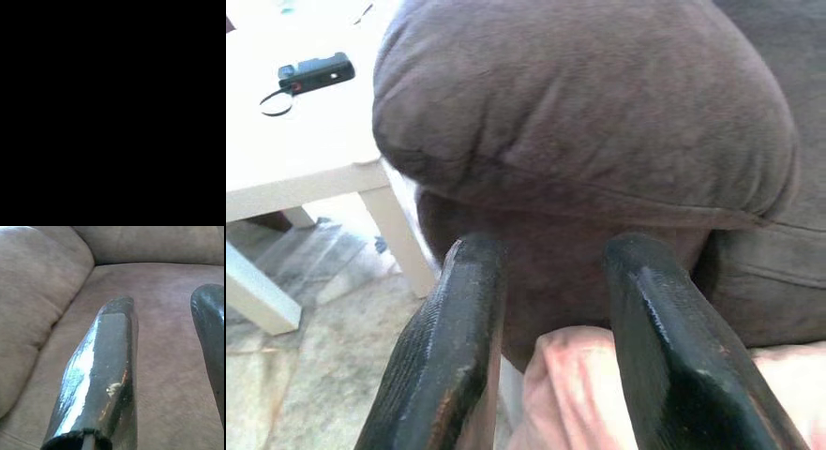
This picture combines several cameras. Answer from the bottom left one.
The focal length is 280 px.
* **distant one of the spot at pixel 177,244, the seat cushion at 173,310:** The spot at pixel 177,244
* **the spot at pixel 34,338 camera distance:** 41 centimetres
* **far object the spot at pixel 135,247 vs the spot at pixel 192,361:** The spot at pixel 135,247
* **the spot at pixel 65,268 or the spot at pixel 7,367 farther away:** The spot at pixel 65,268
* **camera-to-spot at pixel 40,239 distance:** 57 centimetres
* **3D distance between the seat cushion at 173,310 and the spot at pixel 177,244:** 27 centimetres
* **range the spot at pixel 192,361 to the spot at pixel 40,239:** 40 centimetres
